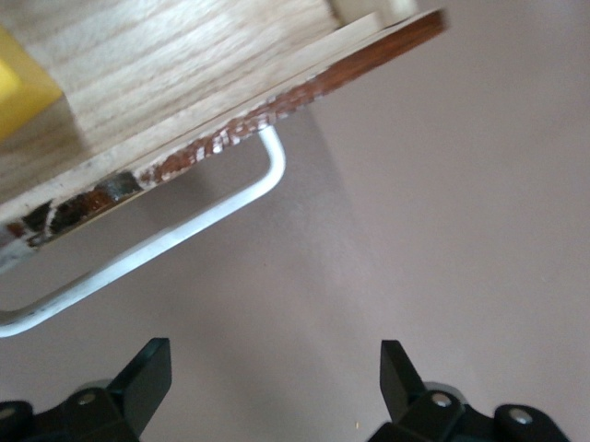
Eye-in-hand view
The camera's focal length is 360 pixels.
From this vantage point, how far off is the point at (551,347)?
=> From the viewpoint of this photo, the point at (551,347) is 49.4 cm away.
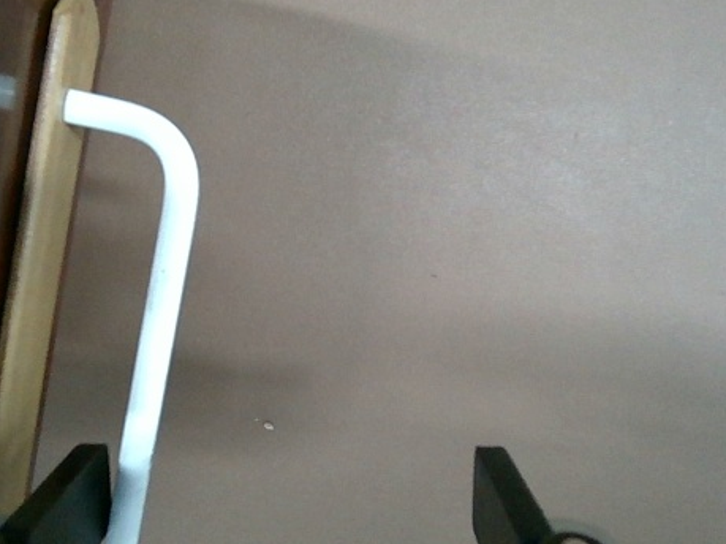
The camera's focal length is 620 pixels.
From this vantage point, how far off is the point at (570,220)?
=> From the viewpoint of this photo, the point at (570,220) is 29.7 cm away.
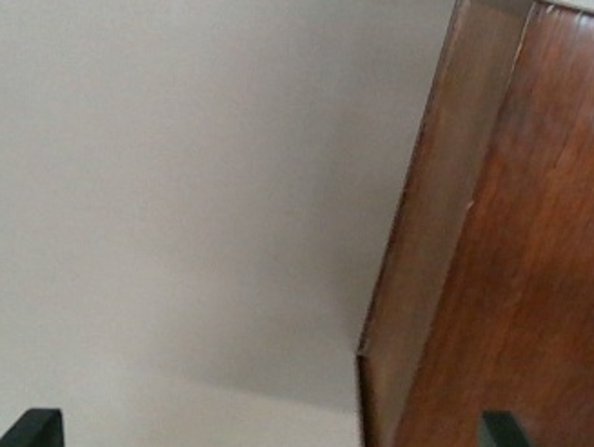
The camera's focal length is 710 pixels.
From this vantage point, how far off is the point at (64,304)?
=> From the viewpoint of this photo, the point at (64,304) is 65.8 cm away.
